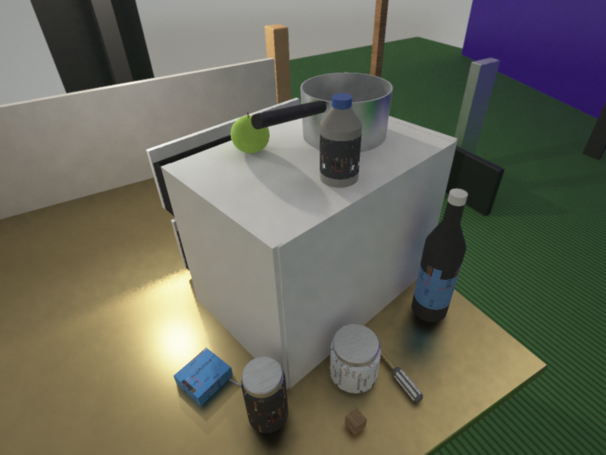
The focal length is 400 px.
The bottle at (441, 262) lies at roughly 742 mm from the camera.
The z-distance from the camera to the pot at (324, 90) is 809 mm.
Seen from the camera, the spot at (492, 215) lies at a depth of 2447 mm.
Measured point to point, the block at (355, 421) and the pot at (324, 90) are 622 mm apart.
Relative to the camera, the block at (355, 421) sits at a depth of 654 mm.
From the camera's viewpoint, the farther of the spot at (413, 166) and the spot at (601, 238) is the spot at (601, 238).
